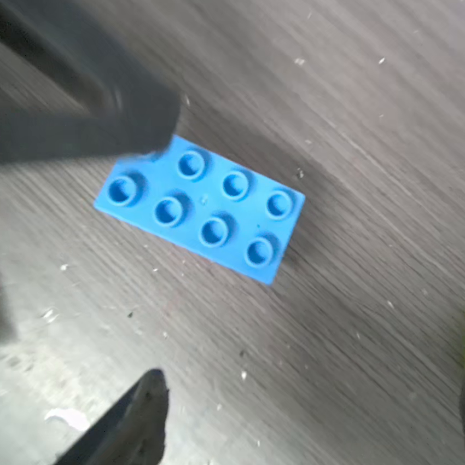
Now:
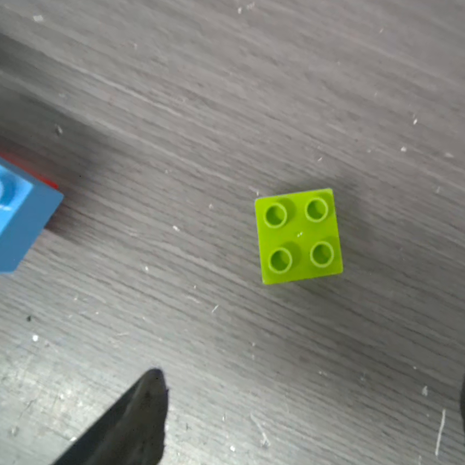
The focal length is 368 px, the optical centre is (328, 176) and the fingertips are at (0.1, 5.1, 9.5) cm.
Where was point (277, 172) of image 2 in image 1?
out of view
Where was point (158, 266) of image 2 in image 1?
[368, 336]
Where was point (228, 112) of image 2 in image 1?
[452, 205]
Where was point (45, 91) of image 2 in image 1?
[294, 133]
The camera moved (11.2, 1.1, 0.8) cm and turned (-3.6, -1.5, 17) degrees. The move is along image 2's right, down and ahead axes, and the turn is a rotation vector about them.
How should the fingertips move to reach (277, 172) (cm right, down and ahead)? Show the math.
Same point in image 1: out of view, so can't triangulate
Estimated depth ≈ 16.5 cm
Right of the camera = (x - centre x) × depth / focal length = (277 - 328) × 16.5 / 368 = -2.3 cm
Down from the camera = (y - centre y) × depth / focal length = (172 - 176) × 16.5 / 368 = -0.2 cm
From the fingertips = (right, down, depth) - fingertips = (-2.3, -0.2, 16.5) - (0.1, 5.1, 9.5) = (-2.4, -5.3, 7.0) cm
Between the fingers? no
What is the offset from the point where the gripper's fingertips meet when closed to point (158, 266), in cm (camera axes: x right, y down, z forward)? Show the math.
Same point in image 1: (368, 336)
Lens distortion: small
With the camera's turn undone = (368, 336) rotated by (3.6, 1.5, -17) degrees = (417, 291)
Disparity in x = 417 - 158 = 259 px
Pixels from centre = 417 - 328 = 89 px
Depth = (focal length × move right - pixels from centre × move ahead) / disparity = (368 × 11.2 - 89 × 0.8) / 259 = (4121.6 - 71.2) / 259 = 4050.4 / 259 = 15.6 cm
Right of the camera ≈ -7.2 cm
Down from the camera ≈ 3.5 cm
From the fingertips = (right, down, depth) - fingertips = (-7.2, 3.5, 15.6) - (0.1, 5.1, 9.5) = (-7.3, -1.6, 6.1) cm
Between the fingers? no
